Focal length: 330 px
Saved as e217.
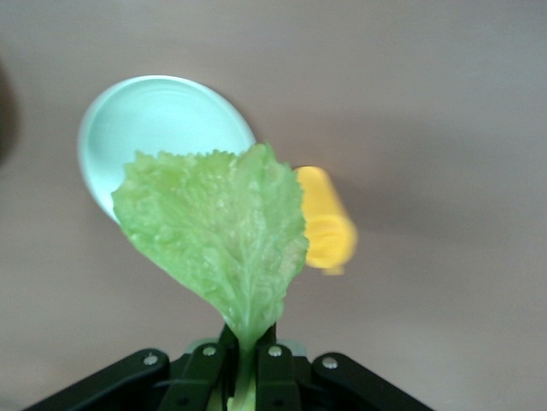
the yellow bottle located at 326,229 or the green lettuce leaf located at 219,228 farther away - The yellow bottle
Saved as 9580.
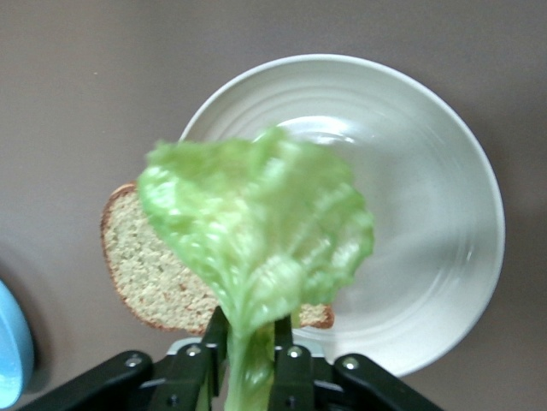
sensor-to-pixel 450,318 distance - 0.18 metres
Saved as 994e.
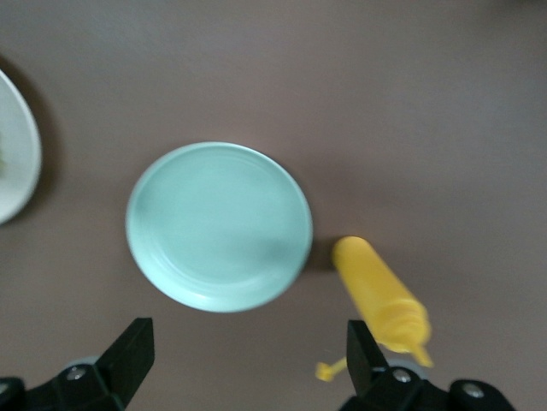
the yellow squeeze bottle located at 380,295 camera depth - 0.29 metres
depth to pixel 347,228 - 0.40 metres
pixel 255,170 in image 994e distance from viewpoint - 0.36 metres
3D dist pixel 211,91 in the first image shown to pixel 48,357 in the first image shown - 0.52 metres
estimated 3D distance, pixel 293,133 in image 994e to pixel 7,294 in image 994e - 0.40 metres
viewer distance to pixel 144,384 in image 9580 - 0.11 metres
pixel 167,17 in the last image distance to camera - 0.32 metres
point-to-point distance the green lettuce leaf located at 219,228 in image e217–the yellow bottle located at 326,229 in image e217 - 0.15 metres
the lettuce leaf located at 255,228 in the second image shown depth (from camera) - 0.13 metres
